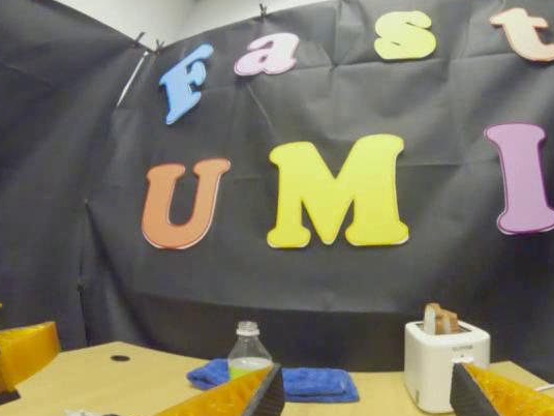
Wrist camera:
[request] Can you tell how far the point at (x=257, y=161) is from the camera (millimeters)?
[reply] I'd estimate 952 mm.
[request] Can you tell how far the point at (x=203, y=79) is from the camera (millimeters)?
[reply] I'd estimate 1219 mm.
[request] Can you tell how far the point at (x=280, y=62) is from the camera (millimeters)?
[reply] I'd estimate 1089 mm.
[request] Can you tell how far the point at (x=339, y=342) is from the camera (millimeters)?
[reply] I'd estimate 725 mm.
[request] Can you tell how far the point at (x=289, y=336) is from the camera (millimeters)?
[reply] I'd estimate 771 mm.
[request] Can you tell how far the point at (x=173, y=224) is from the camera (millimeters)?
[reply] I'd estimate 997 mm.
